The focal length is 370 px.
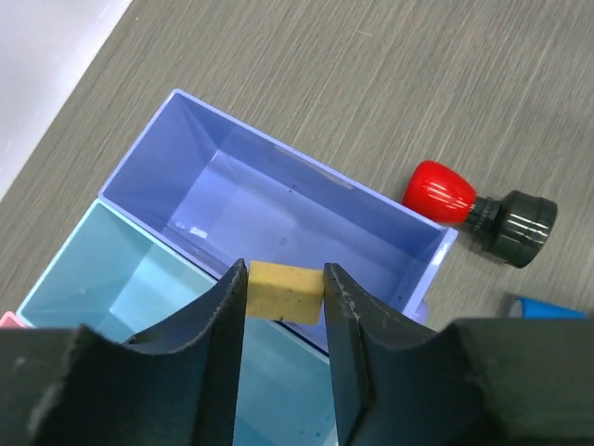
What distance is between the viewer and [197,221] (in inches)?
10.15

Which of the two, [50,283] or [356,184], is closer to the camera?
[356,184]

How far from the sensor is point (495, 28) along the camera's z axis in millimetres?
253

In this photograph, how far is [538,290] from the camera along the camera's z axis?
21.3 centimetres

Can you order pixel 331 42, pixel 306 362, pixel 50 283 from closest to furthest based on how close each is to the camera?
pixel 50 283 < pixel 306 362 < pixel 331 42

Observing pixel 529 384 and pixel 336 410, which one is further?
pixel 336 410

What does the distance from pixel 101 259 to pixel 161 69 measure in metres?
0.17

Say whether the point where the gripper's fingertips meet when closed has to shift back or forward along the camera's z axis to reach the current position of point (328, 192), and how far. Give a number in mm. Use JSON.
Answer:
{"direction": "forward", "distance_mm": 59}

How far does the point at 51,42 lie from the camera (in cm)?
28.9

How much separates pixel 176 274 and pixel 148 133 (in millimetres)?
99

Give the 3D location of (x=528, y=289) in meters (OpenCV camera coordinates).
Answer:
(0.137, 0.038, 0.214)

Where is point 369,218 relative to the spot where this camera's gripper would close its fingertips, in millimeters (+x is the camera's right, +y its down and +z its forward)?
(44, -22, 59)

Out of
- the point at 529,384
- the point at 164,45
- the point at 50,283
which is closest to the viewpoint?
the point at 529,384

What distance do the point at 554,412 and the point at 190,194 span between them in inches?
10.04

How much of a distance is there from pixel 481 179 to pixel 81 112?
313 mm

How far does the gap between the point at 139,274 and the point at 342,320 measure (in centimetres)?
20.0

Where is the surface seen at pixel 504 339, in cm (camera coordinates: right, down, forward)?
(2.0, 1.1, 3.4)

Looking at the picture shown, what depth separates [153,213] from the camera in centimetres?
23.8

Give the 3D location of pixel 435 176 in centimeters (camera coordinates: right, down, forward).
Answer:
(7.8, -2.8, 20.5)

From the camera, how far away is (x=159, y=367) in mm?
46

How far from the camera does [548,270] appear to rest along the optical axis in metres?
0.21

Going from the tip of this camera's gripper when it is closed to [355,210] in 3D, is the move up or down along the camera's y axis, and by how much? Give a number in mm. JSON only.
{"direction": "up", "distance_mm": 27}

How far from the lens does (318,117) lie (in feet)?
0.86

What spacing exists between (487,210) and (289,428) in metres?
0.17

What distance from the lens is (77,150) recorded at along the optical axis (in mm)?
293

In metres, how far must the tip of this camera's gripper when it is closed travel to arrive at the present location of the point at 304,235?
0.09

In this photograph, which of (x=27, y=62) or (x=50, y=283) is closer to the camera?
(x=50, y=283)
